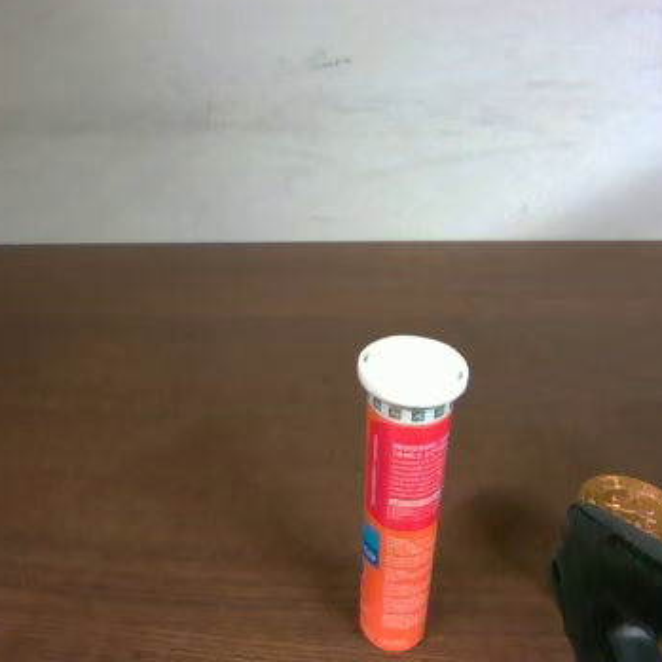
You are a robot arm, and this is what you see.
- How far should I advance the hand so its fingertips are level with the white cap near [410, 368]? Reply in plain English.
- Moving straight along its axis, the tool tip reaches the level of the white cap near [410, 368] after 9.2 centimetres.
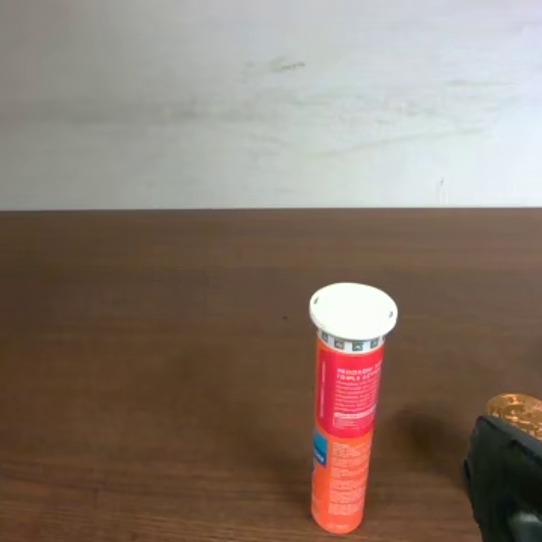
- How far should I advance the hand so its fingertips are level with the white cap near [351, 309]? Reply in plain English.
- Moving straight along its axis, the tool tip reaches the level of the white cap near [351, 309] after 9.2 centimetres.
